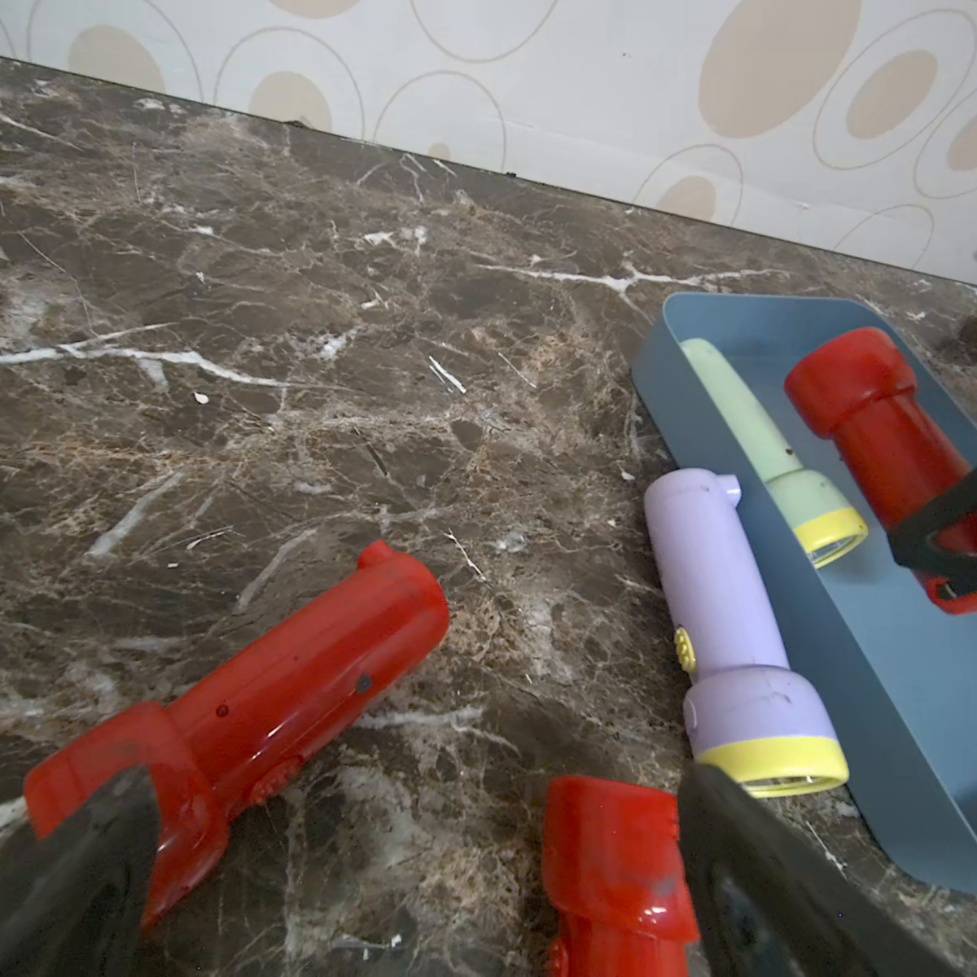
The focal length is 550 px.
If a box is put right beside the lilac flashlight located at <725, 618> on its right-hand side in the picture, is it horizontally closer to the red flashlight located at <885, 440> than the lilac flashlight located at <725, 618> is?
yes
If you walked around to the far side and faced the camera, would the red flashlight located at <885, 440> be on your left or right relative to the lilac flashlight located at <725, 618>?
left
